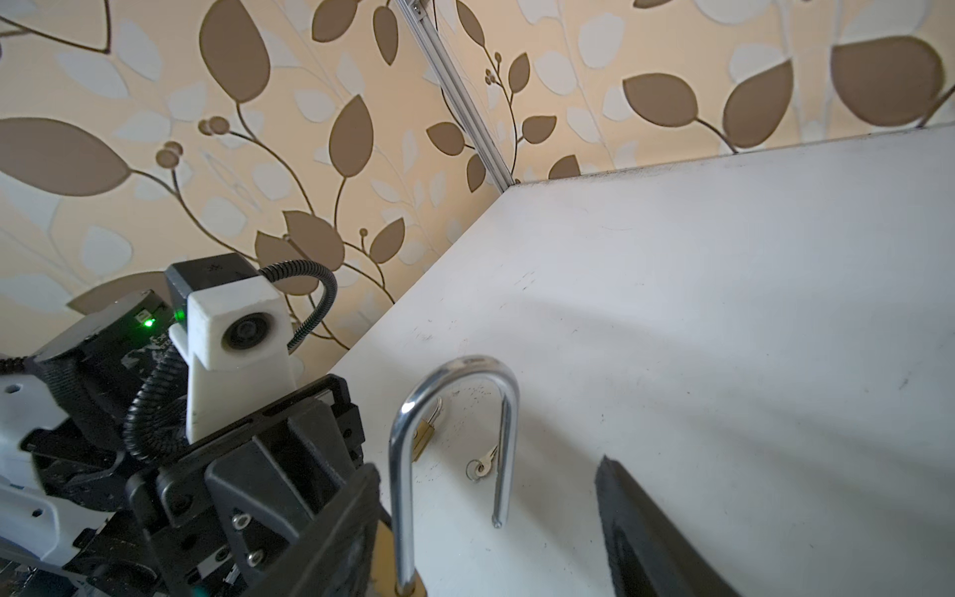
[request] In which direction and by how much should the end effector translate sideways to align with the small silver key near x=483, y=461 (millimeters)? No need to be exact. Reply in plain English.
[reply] 3 millimeters to the left or so.
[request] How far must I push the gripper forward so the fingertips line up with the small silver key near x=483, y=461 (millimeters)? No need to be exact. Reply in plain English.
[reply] Close to 154 millimeters.
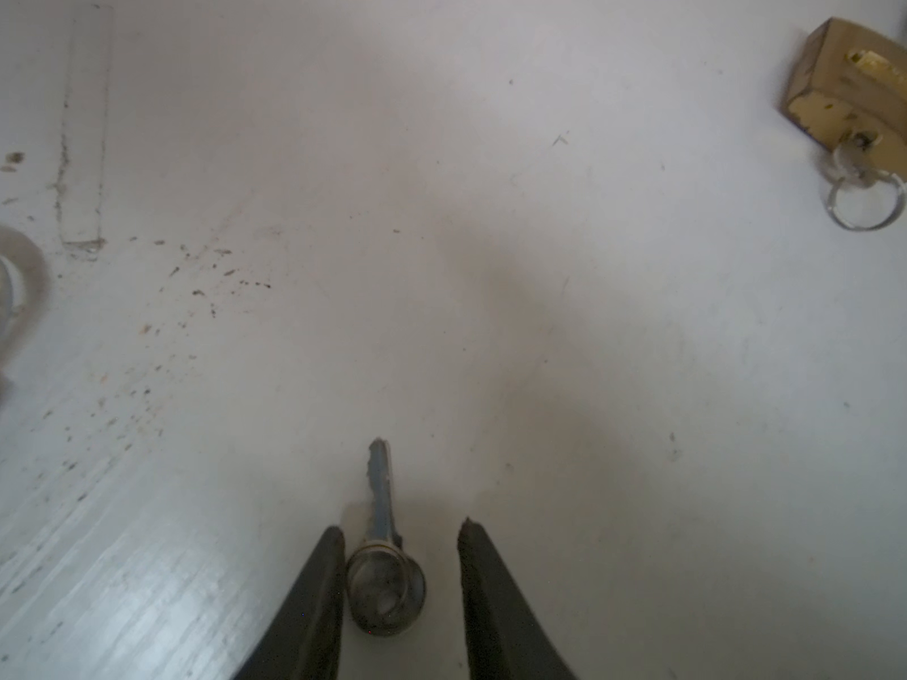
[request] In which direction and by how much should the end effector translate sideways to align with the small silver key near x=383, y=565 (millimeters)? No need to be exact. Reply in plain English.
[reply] 4 millimeters to the left or so.
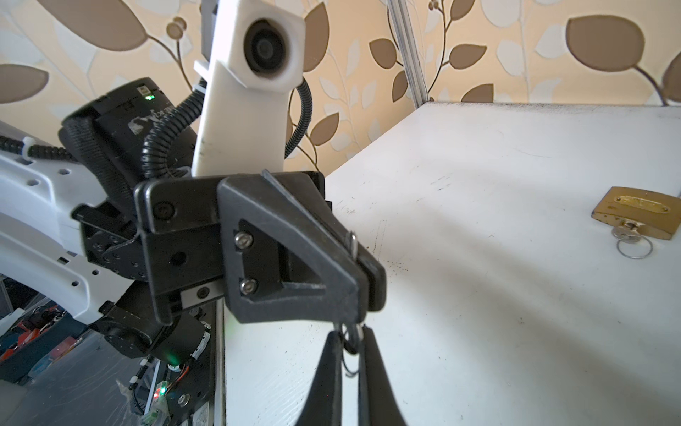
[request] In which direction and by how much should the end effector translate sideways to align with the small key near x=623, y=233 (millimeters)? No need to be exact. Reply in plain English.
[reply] 284 millimeters to the right or so.
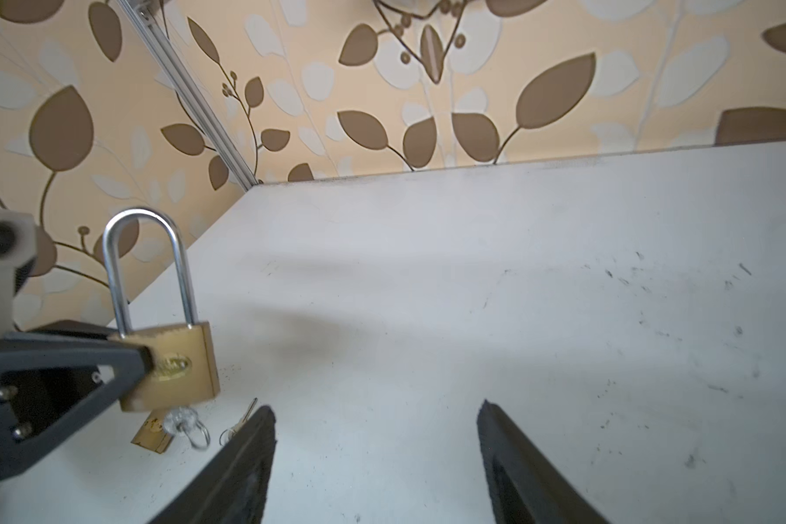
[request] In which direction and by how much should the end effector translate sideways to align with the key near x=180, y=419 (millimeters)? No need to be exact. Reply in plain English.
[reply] 123 millimeters to the left or so.
